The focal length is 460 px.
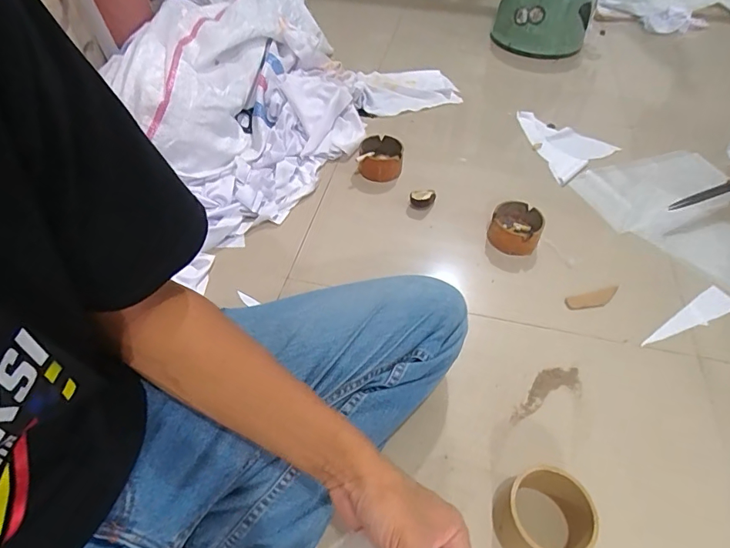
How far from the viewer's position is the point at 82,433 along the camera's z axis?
0.335 meters

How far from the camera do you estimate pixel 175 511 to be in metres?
0.380

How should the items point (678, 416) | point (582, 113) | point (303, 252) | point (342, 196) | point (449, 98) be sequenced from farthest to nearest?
point (582, 113) → point (449, 98) → point (342, 196) → point (303, 252) → point (678, 416)

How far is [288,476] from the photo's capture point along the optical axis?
0.449m

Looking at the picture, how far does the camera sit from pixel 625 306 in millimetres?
696

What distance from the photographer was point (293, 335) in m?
0.482

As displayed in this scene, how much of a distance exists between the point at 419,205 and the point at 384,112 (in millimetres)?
330

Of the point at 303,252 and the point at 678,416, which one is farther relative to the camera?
the point at 303,252

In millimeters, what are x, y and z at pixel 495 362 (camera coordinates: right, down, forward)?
(178, 121, 627)

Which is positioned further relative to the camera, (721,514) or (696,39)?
(696,39)

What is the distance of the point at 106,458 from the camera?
1.136 feet

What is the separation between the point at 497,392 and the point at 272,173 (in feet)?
1.782

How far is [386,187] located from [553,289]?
14.01 inches

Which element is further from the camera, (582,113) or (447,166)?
(447,166)

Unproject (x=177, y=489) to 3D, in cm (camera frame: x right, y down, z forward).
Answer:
(-15.8, 18.2, 38.8)

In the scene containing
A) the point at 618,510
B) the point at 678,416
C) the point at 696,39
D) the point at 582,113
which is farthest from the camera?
the point at 696,39

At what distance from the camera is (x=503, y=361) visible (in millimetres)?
628

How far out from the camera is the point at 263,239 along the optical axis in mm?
774

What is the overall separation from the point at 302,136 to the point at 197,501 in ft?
2.319

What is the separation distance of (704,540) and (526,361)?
260 mm

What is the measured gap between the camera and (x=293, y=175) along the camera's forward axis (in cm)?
85.5

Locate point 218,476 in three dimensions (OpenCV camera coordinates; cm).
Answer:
(-12.9, 17.7, 40.3)

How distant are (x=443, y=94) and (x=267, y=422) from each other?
953 mm
